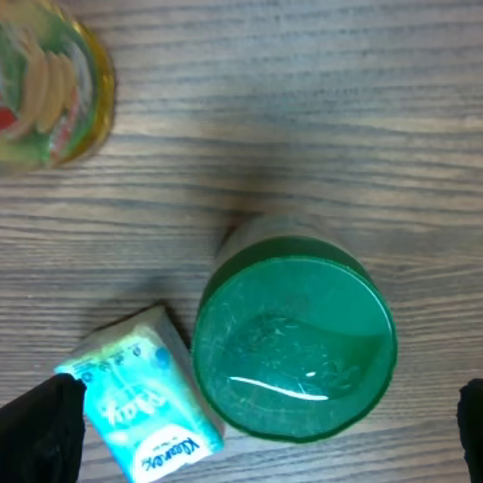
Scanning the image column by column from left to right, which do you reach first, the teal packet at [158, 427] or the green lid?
the teal packet
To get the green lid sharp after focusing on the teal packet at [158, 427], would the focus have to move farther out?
no
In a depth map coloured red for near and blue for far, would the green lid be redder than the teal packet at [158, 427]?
yes
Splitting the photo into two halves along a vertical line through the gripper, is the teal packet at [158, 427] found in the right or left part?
left
